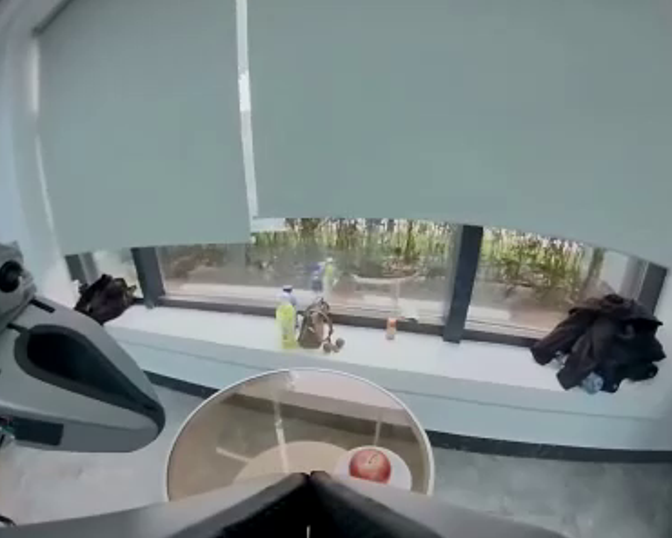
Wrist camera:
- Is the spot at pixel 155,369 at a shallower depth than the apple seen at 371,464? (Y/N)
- N.
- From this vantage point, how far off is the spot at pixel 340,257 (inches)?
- 53.7 in.
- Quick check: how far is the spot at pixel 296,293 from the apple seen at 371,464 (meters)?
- 1.103 m.
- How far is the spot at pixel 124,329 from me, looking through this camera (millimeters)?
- 1292 mm.
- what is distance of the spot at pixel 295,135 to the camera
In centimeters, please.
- 106.0 cm.
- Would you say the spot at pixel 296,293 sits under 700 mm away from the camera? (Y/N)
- N.
